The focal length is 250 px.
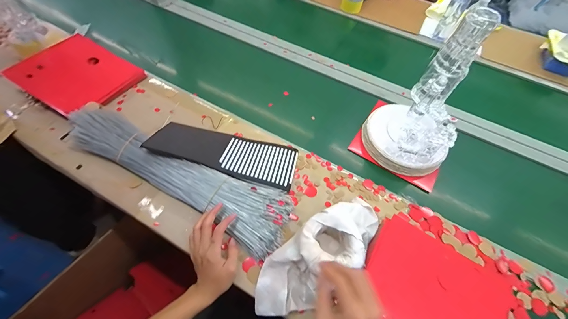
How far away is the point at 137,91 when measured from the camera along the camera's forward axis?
2.317 feet

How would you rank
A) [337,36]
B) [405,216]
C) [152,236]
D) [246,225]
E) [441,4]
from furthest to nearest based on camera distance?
[337,36], [441,4], [152,236], [405,216], [246,225]

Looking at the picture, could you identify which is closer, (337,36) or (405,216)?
(405,216)

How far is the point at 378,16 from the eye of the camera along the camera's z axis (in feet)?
3.744

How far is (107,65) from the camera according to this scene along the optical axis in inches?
28.36

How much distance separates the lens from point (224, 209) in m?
0.504

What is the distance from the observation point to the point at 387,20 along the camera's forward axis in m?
1.127

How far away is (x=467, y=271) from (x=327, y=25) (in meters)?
1.359

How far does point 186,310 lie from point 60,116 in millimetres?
600

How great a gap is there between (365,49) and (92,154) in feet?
4.843

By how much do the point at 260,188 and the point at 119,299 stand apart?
32.20 inches

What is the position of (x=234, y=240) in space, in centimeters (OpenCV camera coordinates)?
(-9.5, 15.6, 48.8)

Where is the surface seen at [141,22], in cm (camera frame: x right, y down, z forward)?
(-86.0, -82.7, 151.7)

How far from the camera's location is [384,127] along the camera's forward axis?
2.147 feet

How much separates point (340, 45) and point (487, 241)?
1.322 metres

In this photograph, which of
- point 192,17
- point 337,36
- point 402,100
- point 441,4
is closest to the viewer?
point 402,100

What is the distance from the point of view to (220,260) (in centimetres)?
43.4

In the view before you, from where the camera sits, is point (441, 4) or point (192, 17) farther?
point (441, 4)

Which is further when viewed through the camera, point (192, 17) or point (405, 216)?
point (192, 17)

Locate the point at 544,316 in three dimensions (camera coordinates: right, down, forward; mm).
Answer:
(490, 296, 474)

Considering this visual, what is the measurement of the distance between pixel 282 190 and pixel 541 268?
1.844 ft

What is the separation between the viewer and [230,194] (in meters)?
0.511

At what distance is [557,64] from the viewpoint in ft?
2.852
